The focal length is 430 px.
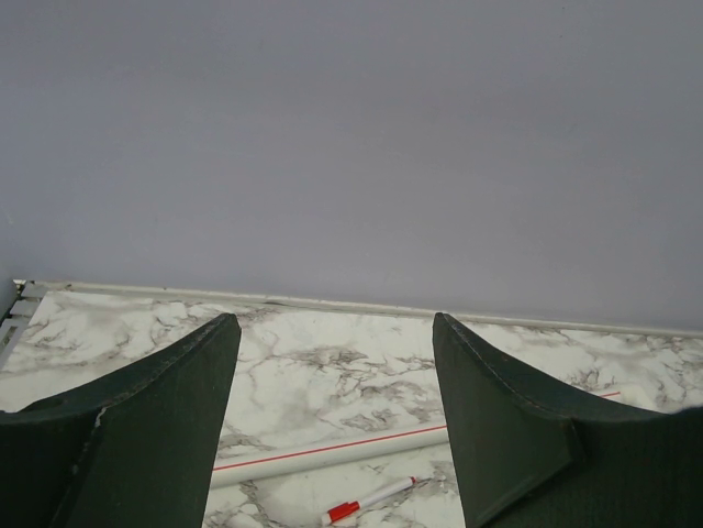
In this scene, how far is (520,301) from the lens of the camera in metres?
0.661

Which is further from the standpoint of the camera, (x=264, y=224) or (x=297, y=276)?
(x=297, y=276)

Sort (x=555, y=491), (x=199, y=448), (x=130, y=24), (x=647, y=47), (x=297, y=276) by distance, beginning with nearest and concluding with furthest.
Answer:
(x=555, y=491)
(x=199, y=448)
(x=130, y=24)
(x=647, y=47)
(x=297, y=276)

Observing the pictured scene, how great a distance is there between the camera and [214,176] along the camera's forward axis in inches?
18.79

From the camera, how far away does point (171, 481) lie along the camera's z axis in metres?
0.094

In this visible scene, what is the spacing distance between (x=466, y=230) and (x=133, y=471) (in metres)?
0.509

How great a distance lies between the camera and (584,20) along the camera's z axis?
36.4 cm

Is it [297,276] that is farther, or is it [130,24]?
[297,276]

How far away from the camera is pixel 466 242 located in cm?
56.1

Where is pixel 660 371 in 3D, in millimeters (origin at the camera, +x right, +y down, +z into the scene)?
(473, 157, 659)

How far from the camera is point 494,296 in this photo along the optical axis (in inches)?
25.50

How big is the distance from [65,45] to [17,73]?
0.060 meters

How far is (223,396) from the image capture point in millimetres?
132

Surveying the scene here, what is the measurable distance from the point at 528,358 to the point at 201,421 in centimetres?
60.7

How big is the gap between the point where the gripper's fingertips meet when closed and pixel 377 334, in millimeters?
477

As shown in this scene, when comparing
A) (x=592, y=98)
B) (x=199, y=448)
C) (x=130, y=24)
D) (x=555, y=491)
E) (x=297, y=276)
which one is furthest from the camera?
(x=297, y=276)

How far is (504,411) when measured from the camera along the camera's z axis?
0.264ft

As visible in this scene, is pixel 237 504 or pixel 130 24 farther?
pixel 237 504

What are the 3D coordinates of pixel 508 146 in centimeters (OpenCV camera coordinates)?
(16.3, -13.1, 45.7)

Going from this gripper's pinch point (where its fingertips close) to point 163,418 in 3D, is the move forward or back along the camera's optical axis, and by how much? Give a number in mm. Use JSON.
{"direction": "back", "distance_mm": 59}

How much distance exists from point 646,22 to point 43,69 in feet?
1.752

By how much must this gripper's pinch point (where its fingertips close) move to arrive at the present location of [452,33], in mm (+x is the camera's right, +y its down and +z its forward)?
(91, -223, 221)

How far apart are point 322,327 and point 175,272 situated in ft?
0.714

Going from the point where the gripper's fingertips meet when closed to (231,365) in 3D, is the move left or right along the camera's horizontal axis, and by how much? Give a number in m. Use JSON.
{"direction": "left", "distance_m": 0.034}

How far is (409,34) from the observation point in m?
0.370

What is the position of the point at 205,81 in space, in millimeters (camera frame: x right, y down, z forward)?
(-139, -174, 397)

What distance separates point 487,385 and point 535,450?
0.023m
